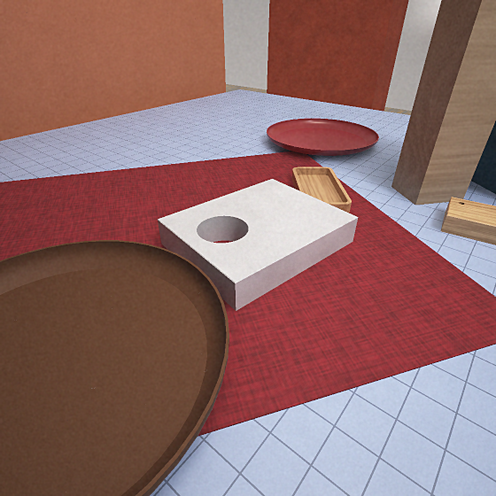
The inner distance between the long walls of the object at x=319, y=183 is 3.7 cm.
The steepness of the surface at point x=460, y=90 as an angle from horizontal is 90°.
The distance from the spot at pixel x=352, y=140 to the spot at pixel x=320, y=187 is 17.3 cm.
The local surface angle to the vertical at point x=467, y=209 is 89°.
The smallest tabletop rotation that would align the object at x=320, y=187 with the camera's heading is 1°.
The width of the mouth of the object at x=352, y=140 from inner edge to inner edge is 15.2 cm.
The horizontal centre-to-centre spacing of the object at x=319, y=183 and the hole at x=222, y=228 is 13.8 cm.
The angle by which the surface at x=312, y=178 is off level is 2°.
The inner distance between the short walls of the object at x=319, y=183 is 8.2 cm.
